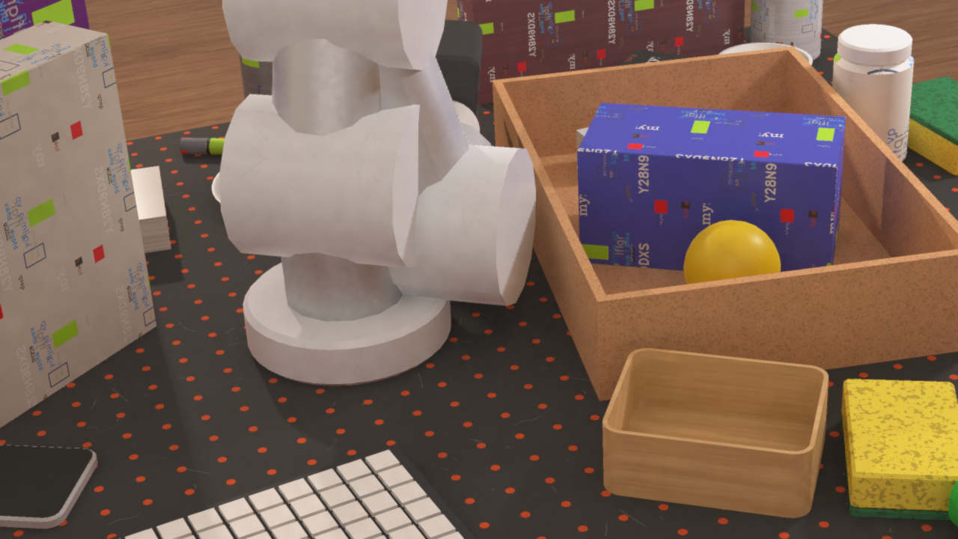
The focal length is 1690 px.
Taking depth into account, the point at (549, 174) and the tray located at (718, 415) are 0.38 m apart.
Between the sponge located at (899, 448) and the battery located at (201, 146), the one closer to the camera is the sponge.
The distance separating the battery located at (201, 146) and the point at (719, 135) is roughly 0.48 m.
